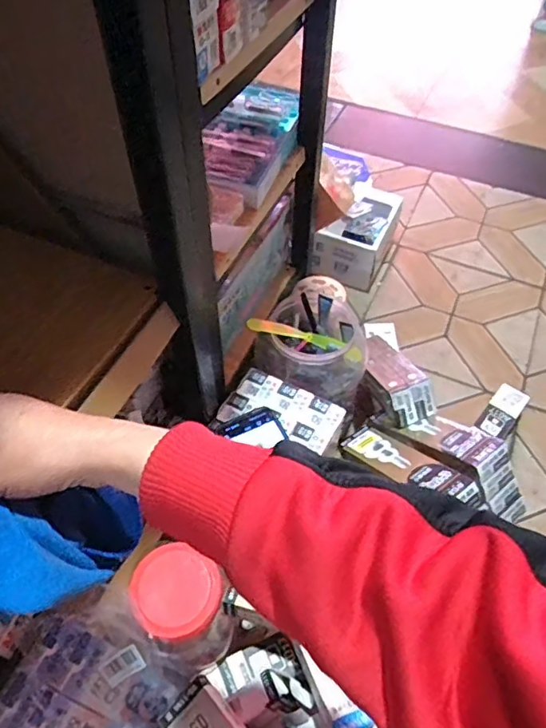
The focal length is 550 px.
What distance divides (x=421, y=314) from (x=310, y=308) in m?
0.358

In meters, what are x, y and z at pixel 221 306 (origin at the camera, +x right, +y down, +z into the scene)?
(-0.069, -0.078, 0.736)

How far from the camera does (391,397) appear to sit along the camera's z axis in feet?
2.337

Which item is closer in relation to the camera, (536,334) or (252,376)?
(252,376)

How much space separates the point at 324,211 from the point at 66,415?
62.8 centimetres

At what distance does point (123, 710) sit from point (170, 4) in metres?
0.612

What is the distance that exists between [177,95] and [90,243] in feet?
0.777

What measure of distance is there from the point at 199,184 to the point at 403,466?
401 millimetres

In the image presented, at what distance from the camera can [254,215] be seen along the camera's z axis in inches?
25.90

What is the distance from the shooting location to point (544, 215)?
1.177 m

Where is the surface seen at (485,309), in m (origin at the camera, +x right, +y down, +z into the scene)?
(0.390, -0.100, 1.004)

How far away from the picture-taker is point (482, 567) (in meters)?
0.250

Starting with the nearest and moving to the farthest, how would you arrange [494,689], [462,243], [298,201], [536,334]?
[494,689] < [298,201] < [536,334] < [462,243]

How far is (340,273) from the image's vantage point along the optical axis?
1.044 meters

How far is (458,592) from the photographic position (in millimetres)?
249

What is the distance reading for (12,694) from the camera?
501mm

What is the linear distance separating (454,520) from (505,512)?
0.430m

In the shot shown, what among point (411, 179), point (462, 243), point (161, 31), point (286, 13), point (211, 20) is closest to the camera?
point (161, 31)

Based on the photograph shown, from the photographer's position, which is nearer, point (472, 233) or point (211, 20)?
point (211, 20)

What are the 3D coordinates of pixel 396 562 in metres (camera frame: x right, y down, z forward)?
(0.059, 0.095, 0.261)

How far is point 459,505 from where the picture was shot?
0.285 metres

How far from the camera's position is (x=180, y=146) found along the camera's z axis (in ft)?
1.338

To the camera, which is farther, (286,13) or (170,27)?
(286,13)
